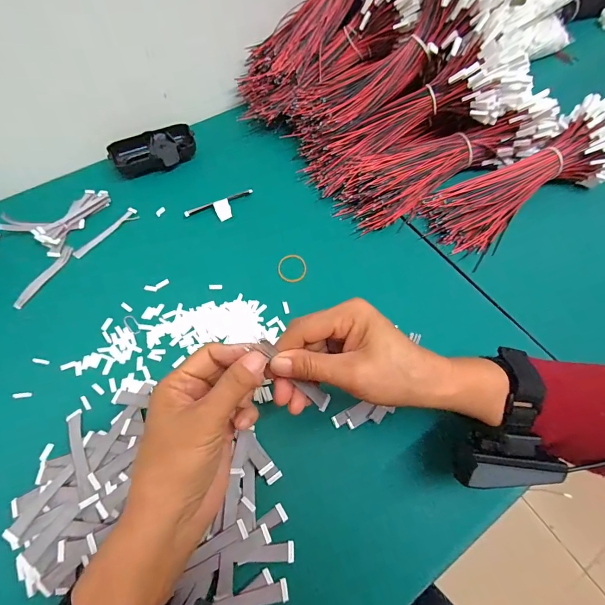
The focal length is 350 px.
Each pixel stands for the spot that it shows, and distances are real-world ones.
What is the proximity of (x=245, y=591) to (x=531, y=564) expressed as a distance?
3.552 feet

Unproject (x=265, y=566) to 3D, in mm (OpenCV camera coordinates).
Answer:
(-28, 200, 262)

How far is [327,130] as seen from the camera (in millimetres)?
447

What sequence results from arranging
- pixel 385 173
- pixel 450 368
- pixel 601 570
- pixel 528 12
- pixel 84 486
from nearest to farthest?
pixel 450 368 < pixel 84 486 < pixel 385 173 < pixel 528 12 < pixel 601 570

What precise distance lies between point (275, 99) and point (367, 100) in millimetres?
127

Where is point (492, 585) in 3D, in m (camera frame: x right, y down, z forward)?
(0.536, 0.797, 0.976)

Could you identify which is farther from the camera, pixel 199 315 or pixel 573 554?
pixel 573 554

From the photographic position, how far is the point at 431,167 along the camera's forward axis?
42.6cm

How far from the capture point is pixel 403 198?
1.377 feet

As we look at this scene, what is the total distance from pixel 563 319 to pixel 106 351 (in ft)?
3.28

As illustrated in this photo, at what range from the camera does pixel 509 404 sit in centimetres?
24.5

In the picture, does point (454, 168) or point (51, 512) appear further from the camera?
point (454, 168)

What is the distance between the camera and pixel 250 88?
50.0 cm

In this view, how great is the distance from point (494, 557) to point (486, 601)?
11.8 cm

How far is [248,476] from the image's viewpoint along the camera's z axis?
11.46 inches

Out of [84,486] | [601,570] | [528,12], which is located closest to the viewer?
[84,486]

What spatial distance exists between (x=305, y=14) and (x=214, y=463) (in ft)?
1.79

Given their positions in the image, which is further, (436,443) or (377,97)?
(377,97)

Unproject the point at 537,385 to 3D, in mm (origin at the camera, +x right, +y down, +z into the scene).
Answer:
(166, 59, 245)

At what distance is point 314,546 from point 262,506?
5.0 centimetres

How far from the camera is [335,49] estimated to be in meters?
0.47

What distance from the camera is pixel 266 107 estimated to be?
48.1 centimetres

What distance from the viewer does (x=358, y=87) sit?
0.43 metres
